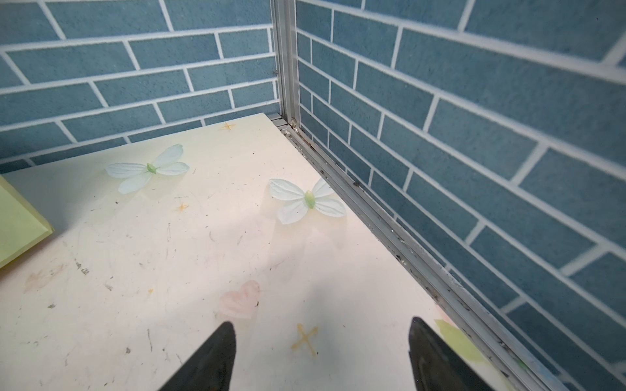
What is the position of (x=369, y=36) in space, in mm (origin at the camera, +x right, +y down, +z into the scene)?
(62, -192, 267)

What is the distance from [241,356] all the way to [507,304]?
0.26 meters

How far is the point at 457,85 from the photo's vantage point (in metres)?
0.20

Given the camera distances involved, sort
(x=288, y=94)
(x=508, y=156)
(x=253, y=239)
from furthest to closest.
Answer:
(x=288, y=94) → (x=253, y=239) → (x=508, y=156)

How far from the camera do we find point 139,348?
0.18 metres

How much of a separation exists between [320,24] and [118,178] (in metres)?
0.37

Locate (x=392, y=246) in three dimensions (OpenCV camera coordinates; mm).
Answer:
(92, 48, 274)

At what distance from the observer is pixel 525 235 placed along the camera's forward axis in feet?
0.62

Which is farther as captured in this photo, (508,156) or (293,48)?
(293,48)

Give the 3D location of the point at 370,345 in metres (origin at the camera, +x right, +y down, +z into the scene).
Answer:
(0.044, 0.110, 0.184)

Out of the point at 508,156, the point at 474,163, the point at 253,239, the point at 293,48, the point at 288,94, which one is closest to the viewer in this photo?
the point at 508,156

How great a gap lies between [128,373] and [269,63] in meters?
0.47

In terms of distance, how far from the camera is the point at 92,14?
0.29 meters

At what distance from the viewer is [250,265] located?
0.23 meters

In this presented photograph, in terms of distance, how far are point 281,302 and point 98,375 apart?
0.14 meters

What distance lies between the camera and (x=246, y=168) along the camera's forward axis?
0.34m

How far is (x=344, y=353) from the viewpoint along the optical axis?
18.0 cm

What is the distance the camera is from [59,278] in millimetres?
214

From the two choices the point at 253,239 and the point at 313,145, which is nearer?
the point at 253,239

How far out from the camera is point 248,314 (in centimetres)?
19.7

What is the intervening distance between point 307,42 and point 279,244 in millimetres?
341

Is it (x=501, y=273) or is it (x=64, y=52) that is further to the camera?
(x=64, y=52)

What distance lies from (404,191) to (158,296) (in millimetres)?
298
